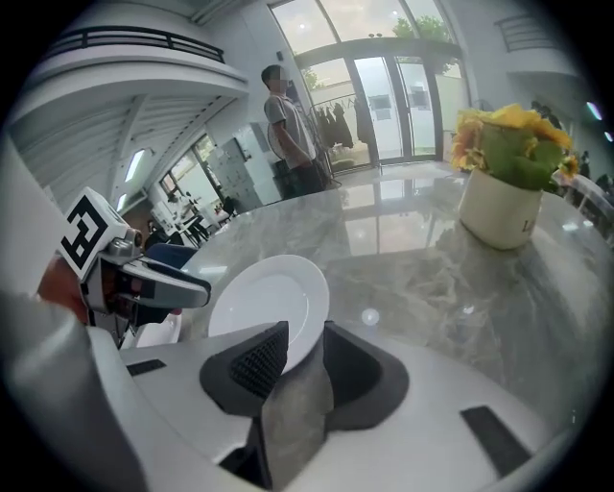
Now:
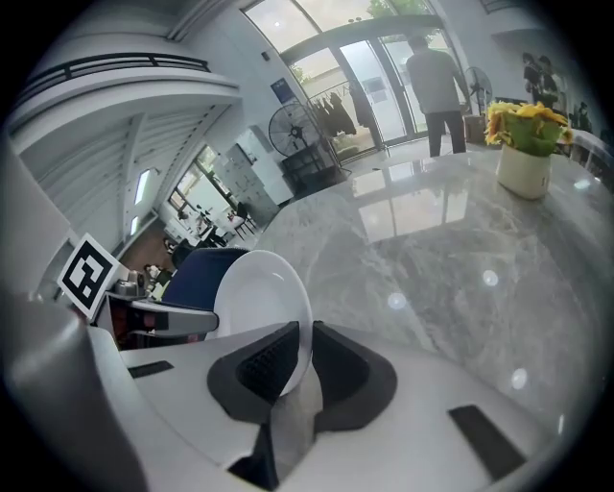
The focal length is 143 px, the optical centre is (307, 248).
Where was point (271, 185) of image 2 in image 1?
[261, 185]
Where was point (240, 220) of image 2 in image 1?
[225, 215]
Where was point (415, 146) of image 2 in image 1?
[410, 169]
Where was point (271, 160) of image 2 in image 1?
[265, 160]
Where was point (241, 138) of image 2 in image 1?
[239, 133]
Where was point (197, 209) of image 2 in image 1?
[186, 196]
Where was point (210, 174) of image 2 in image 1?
[204, 163]
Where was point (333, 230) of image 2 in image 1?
[248, 251]
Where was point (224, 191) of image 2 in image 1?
[215, 183]
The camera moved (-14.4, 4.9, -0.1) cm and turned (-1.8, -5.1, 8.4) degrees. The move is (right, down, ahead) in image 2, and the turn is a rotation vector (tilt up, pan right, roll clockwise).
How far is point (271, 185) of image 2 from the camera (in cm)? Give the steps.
In image 1: (261, 185)
Lens distortion: small
Corrected for the turn = (261, 185) rotated by (1.8, 5.1, -8.4) degrees = (265, 188)
Parallax in x = 265 − 271 = -6 px, too small to triangulate
Estimated depth ≈ 277.4 cm
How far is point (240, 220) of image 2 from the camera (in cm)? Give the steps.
In image 1: (225, 215)
Lens distortion: too large to triangulate
Estimated depth ≈ 314.9 cm
